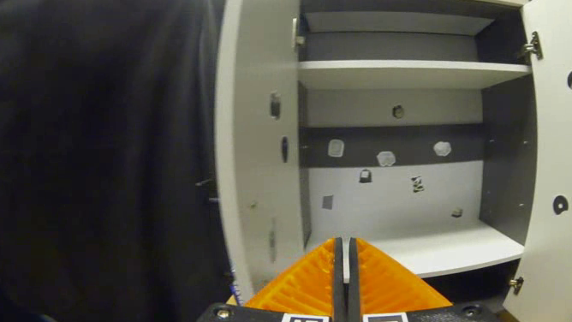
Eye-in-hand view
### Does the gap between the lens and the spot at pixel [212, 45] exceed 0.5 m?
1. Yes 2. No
1. Yes

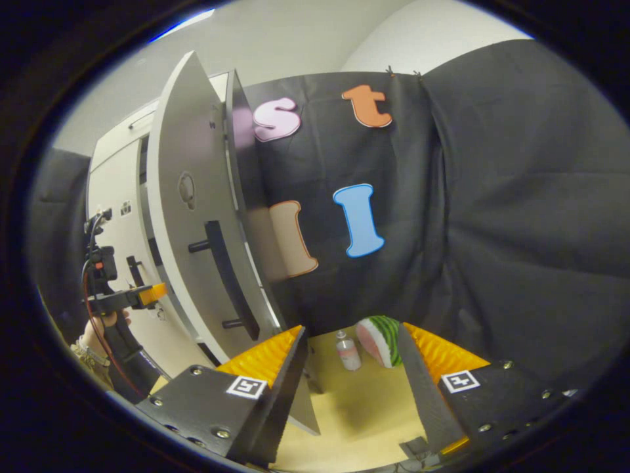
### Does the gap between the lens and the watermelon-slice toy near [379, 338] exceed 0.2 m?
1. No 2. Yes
2. Yes

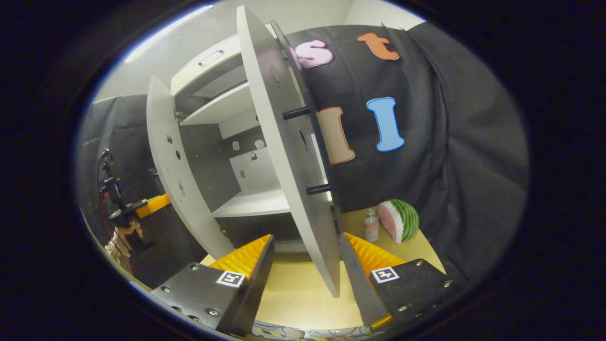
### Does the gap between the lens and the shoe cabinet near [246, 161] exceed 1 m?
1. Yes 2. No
2. No

